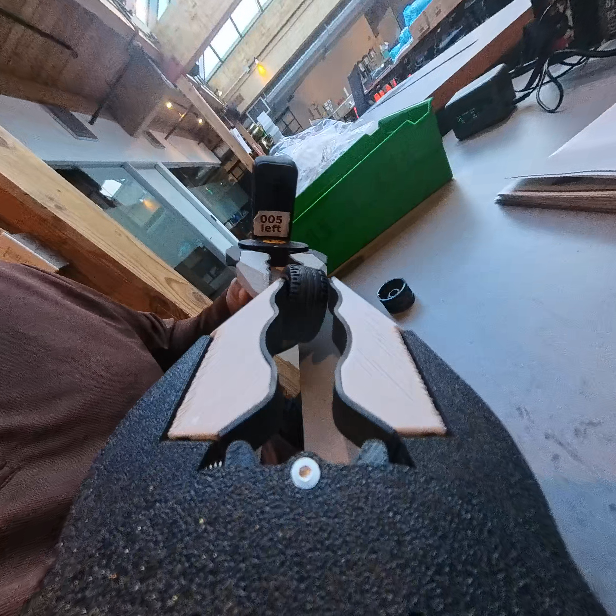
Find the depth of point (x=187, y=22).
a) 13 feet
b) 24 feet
a
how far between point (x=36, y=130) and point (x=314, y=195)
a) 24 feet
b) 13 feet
b
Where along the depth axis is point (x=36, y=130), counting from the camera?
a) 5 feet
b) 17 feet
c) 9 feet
c
